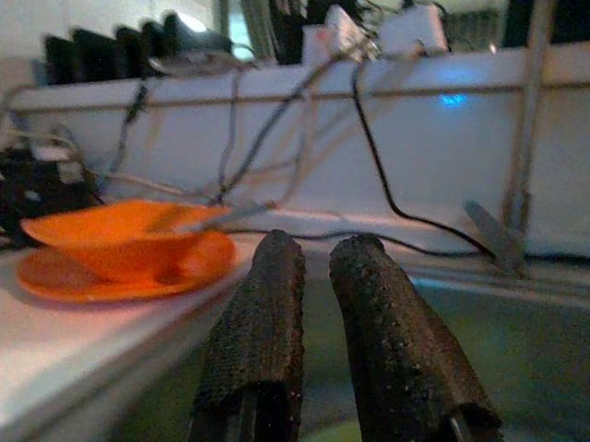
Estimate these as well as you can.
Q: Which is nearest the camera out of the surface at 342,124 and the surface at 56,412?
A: surface at 56,412
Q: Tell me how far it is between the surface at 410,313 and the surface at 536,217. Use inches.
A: 17.1
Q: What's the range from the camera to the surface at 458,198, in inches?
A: 17.1
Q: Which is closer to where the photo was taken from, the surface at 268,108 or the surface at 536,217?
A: surface at 536,217
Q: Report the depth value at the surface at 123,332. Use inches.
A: 11.3
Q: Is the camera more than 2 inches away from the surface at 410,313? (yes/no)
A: Yes
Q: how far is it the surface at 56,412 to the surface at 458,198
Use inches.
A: 16.6
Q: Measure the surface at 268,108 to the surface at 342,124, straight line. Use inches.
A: 4.2
